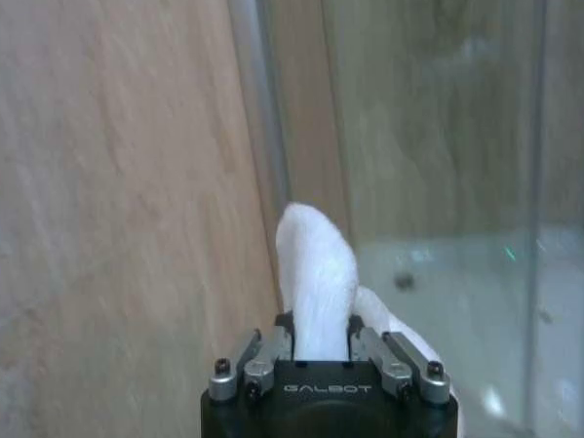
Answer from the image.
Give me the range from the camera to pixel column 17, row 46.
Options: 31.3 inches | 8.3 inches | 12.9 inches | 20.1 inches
8.3 inches
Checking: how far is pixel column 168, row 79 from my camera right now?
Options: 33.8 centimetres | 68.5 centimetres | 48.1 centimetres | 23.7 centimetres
33.8 centimetres
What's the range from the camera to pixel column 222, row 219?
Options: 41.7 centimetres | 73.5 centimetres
41.7 centimetres
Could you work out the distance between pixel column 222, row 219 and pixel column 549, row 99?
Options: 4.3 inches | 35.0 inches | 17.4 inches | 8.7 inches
17.4 inches
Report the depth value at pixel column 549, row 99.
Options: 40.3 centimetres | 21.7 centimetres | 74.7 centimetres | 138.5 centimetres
40.3 centimetres
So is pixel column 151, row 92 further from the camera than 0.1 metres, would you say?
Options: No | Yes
Yes
